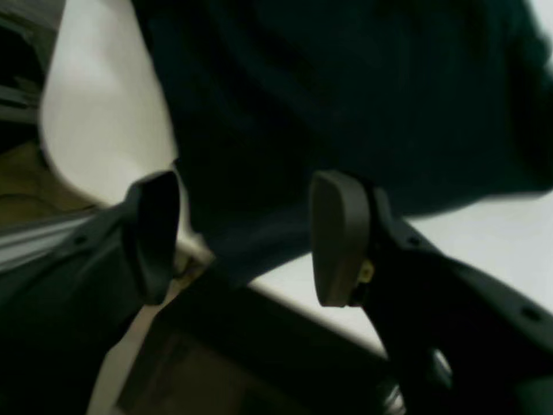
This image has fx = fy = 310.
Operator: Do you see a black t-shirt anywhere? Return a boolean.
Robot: true
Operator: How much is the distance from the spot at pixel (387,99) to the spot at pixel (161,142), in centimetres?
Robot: roughly 14.3 cm
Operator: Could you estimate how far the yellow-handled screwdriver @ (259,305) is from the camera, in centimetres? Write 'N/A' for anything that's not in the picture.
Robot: N/A
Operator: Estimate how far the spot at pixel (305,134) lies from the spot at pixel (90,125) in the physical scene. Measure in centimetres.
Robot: roughly 15.4 cm
